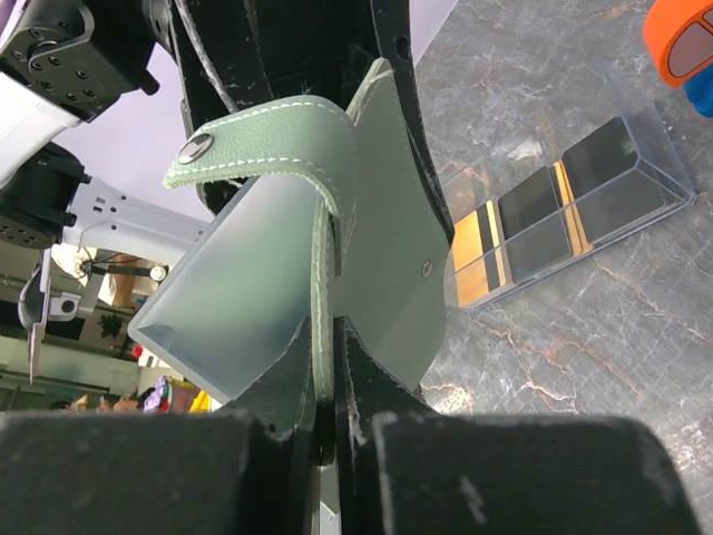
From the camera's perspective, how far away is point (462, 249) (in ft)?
1.480

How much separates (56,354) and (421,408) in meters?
5.520

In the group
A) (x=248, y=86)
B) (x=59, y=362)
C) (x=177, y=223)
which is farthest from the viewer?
(x=59, y=362)

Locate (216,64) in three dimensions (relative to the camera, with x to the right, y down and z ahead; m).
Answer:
(-0.045, -0.065, 0.151)

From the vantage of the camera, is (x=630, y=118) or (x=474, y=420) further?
(x=630, y=118)

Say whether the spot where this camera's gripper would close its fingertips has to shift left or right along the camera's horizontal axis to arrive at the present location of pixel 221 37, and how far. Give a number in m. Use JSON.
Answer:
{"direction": "left", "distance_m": 0.035}

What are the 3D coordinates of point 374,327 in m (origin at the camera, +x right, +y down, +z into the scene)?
(0.006, 0.019, 0.150)

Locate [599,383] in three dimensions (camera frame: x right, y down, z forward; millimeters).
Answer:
(159, 76, 320)

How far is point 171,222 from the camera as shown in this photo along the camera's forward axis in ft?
1.679

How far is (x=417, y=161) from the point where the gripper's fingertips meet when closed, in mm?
78

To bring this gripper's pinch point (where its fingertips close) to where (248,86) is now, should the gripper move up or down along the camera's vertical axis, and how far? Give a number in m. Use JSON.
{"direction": "up", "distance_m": 0.078}

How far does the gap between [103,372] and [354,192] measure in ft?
18.290

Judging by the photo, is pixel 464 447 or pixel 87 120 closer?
pixel 464 447

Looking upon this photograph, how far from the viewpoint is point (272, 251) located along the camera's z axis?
134 millimetres

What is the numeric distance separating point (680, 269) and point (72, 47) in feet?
1.193

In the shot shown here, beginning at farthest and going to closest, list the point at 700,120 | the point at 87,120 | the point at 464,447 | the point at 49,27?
the point at 700,120 > the point at 87,120 > the point at 49,27 > the point at 464,447

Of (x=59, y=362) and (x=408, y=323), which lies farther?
(x=59, y=362)

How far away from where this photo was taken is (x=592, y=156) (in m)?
0.366

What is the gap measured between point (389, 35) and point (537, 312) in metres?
0.263

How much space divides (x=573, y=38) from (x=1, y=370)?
5321 millimetres

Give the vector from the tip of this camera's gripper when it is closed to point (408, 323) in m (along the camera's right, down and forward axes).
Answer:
(0.027, 0.002, 0.021)

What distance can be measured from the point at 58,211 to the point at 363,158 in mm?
423

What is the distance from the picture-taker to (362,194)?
13.3 centimetres

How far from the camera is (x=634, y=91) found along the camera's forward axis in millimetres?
363

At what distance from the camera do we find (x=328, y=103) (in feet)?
0.354

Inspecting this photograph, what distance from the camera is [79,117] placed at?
29.4cm

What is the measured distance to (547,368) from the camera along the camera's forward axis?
357 millimetres
